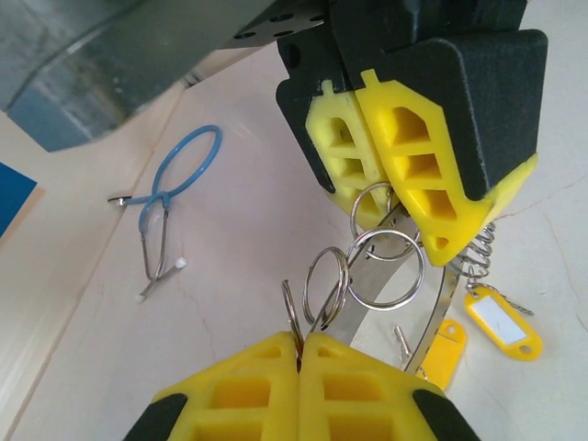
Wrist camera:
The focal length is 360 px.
- Looking at this photo, what's the depth of the yellow tag at pixel x=491, y=311, in mm? Just the number.
= 220
- I'm about to grab the yellow tag at pixel x=491, y=311. How wide is it, in mm? Just the number.
= 22
- What distance separates the blue stethoscope at pixel x=158, y=195 from the camera, in mm? Just the number.
= 567
